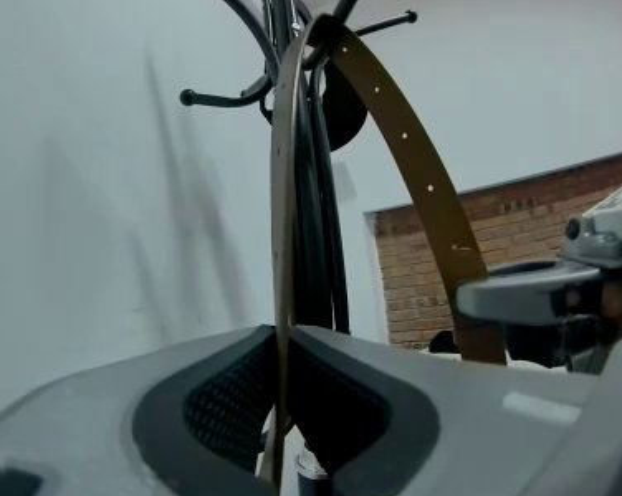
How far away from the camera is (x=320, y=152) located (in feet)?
0.773

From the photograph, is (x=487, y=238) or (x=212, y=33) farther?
(x=487, y=238)

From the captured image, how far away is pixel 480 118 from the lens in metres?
1.157

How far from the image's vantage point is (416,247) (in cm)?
136.8

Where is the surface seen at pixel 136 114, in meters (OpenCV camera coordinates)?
(-0.298, -0.223, 0.326)

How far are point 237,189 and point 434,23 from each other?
1.816 m

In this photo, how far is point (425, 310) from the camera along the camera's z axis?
52.99 inches

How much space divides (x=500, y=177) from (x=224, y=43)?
1.406 meters

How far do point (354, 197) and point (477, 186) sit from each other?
651mm

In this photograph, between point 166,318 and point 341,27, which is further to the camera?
point 166,318

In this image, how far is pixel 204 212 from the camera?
0.476 m

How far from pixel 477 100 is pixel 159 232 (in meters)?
1.655

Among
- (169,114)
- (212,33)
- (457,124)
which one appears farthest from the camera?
(457,124)

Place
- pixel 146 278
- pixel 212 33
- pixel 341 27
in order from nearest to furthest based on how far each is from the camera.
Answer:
pixel 341 27 → pixel 146 278 → pixel 212 33

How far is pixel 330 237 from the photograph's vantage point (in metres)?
0.230

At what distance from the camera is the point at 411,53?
4.186ft

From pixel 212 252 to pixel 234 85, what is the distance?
50.3 cm

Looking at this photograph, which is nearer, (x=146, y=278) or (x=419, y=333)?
(x=146, y=278)

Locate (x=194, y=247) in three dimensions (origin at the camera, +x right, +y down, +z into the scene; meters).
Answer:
(-0.220, 0.003, 0.443)

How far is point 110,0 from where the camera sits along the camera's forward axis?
233 mm

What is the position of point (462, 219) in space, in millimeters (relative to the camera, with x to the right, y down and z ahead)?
(123, -20, 190)

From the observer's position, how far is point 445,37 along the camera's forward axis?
1.198m

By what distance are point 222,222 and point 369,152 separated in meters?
1.089
